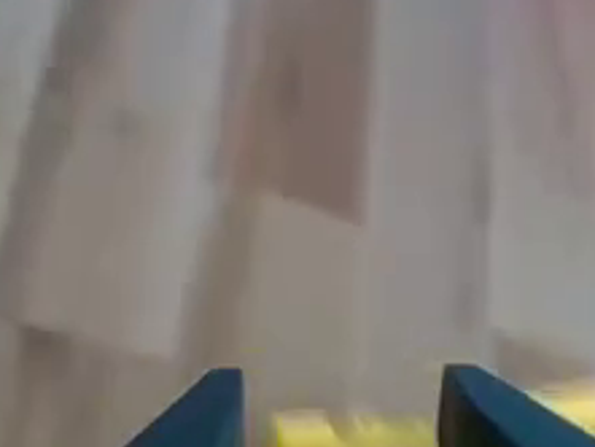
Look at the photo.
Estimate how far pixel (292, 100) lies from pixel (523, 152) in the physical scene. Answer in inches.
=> Around 3.2 in
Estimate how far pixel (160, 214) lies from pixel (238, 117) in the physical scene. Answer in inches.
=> Around 1.5 in
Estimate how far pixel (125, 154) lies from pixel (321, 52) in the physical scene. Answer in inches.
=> Around 2.8 in
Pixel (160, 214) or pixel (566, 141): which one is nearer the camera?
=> Pixel (160, 214)
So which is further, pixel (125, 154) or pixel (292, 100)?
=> Pixel (292, 100)
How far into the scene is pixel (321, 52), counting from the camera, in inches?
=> Around 9.9 in
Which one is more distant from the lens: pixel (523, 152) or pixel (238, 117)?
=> Pixel (523, 152)
